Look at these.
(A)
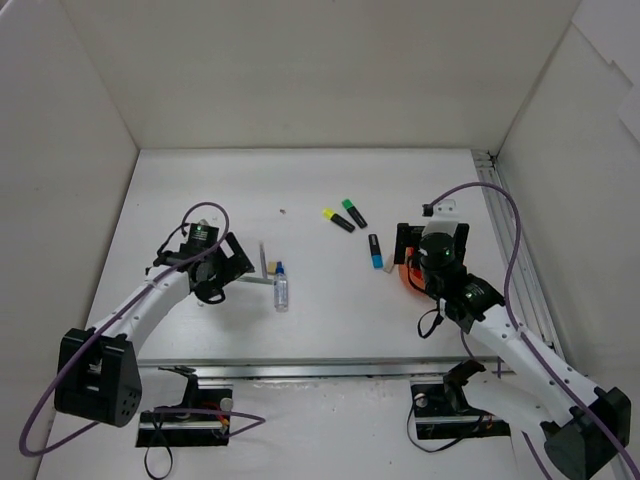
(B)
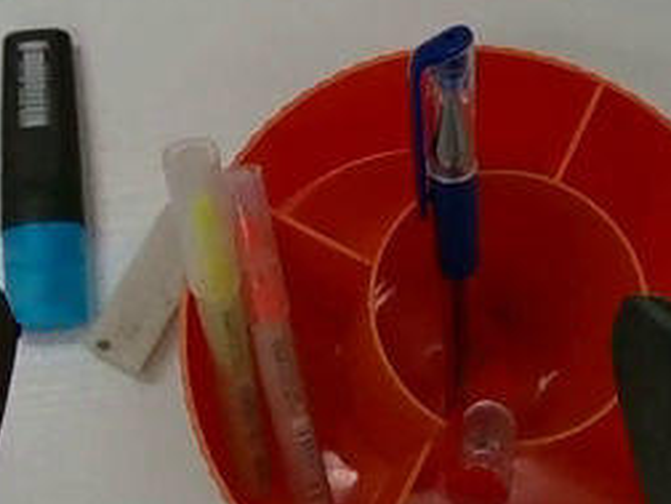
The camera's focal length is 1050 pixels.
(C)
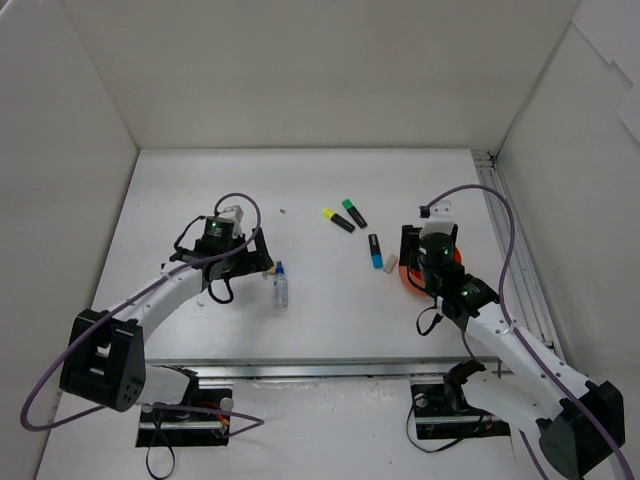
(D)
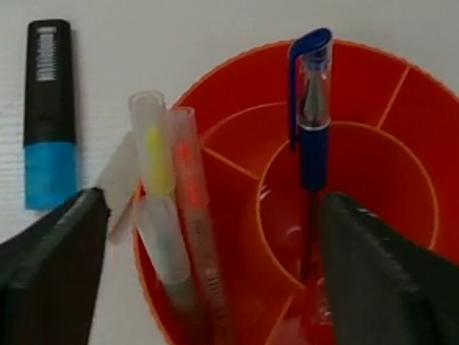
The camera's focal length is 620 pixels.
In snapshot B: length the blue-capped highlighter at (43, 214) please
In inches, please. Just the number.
4.1
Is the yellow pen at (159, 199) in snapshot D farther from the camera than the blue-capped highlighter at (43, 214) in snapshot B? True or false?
False
